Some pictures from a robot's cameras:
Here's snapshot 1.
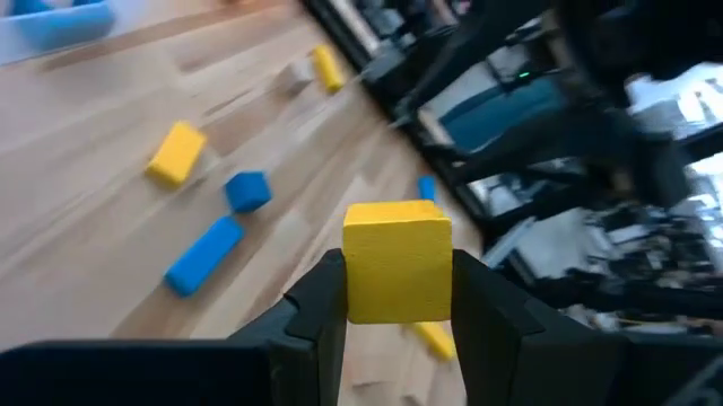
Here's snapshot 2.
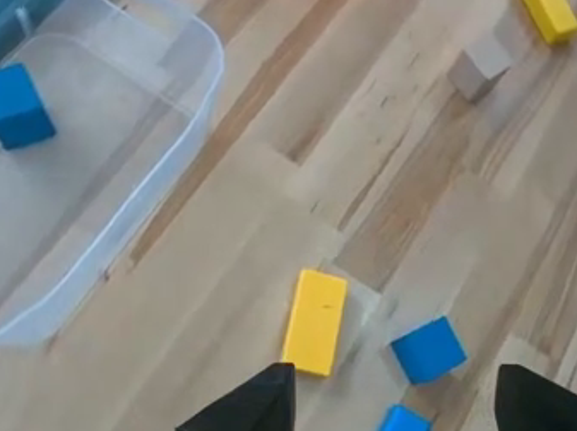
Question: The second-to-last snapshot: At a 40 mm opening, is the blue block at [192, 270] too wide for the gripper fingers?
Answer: no

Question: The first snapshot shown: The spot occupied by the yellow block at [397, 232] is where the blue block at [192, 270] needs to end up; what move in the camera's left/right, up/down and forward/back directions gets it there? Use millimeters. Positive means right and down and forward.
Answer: 146, -44, -195

